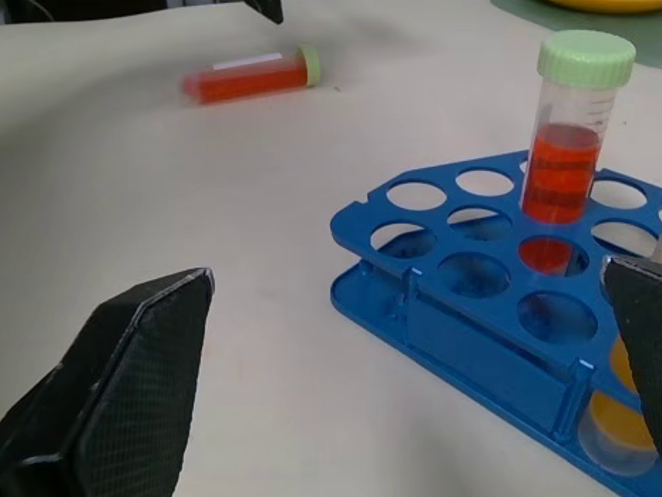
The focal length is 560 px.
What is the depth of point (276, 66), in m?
0.465
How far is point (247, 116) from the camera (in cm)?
43.7
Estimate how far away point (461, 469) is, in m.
0.203
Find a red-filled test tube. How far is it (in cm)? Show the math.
Position in the image: (265, 74)
Edges: (184, 88), (319, 63)
Apparent span = √((319 - 184)² + (88 - 63)²) = 137 px
Physical span ≈ 11.2 cm
Depth = focal length · physical span / apparent span = 560 · 11.2 / 137 = 45.8 cm
